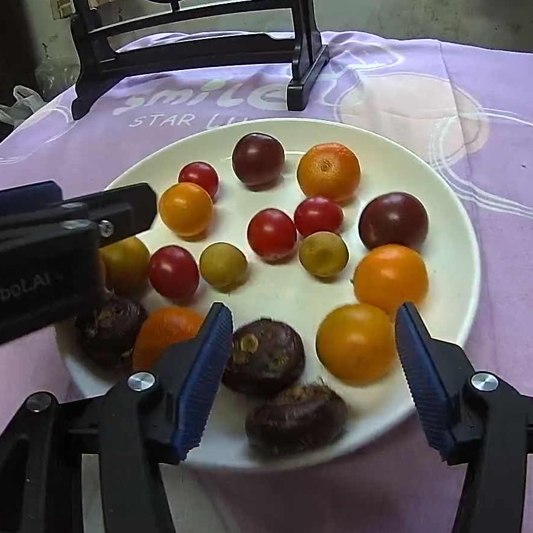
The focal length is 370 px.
Prompt: How wide does the cherry tomato @ (271,232) measure? No need to be exact.
Response: I'd estimate 3 cm.

Prompt: Based on this photo, what's the distance between the fruit @ (354,337) and the cherry tomato @ (271,232)? No need to be exact.
Response: Looks like 9 cm.

Prompt: How far into the scene is the plate, counting from the camera? No need to be exact.
Response: Depth: 21 cm.

Prompt: The cherry tomato @ (271,232) vs the fruit @ (354,337), which is nearer the lens?
Response: I'd say the fruit.

